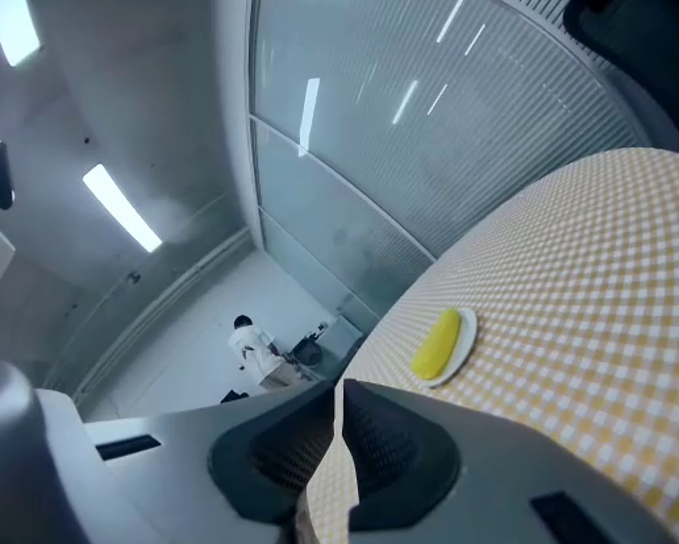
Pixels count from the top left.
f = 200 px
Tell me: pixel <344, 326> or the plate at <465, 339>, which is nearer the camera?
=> The closer one is the plate at <465, 339>.
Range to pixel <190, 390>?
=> It's roughly 2.18 metres from the lens.
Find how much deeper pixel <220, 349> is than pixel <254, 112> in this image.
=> Roughly 1.30 metres.
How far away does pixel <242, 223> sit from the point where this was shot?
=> Looks like 2.90 metres.
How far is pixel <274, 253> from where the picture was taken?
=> Close to 2.94 metres.
